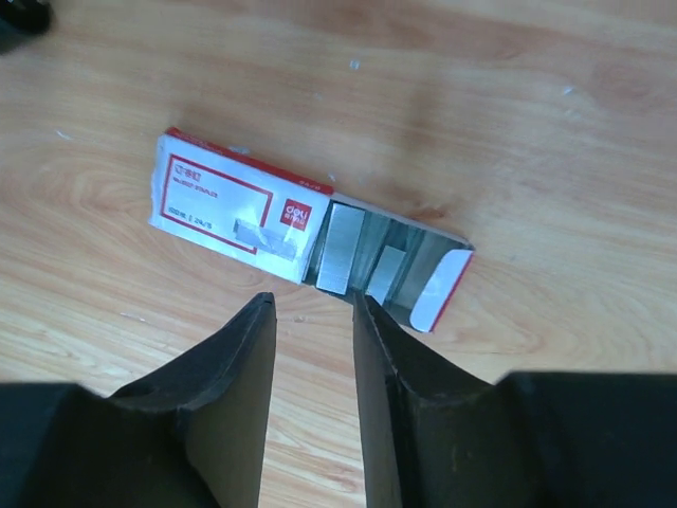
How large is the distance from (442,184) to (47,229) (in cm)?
18.0

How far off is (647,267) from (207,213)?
161 mm

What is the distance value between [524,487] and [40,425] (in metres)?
0.035

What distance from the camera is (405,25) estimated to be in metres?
0.149

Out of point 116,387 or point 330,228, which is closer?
point 330,228

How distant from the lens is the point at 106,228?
19.9 cm

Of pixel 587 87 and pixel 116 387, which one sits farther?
pixel 116 387

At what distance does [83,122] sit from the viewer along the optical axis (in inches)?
7.15

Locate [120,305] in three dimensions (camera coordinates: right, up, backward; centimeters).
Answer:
(-10.6, -2.5, -21.5)

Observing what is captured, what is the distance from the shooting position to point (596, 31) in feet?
0.461

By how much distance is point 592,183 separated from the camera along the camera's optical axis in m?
0.157

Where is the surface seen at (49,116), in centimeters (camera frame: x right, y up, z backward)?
(-12.2, 5.8, -18.3)

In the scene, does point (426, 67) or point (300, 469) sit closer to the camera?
point (426, 67)

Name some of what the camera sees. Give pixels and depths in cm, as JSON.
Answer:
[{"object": "red-and-white label", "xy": [231, 202], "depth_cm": 17.0}]

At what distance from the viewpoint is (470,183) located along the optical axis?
164mm

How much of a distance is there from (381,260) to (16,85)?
168 mm

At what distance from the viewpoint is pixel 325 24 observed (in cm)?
15.2

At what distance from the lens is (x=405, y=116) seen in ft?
0.523
